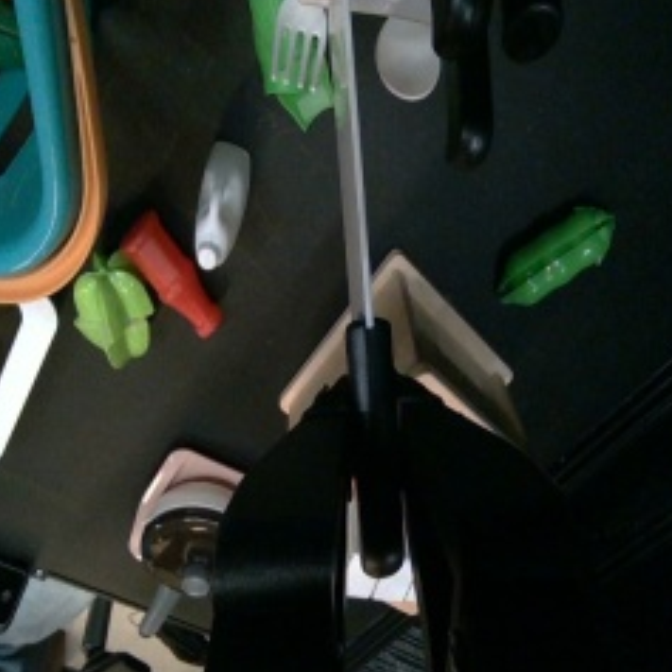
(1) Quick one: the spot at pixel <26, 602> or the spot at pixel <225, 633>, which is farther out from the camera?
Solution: The spot at pixel <26, 602>
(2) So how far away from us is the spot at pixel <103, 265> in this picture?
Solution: 11.9 inches
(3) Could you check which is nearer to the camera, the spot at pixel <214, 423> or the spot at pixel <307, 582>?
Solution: The spot at pixel <307, 582>
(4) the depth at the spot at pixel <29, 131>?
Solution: 9.2 inches
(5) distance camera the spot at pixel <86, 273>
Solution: 11.8 inches
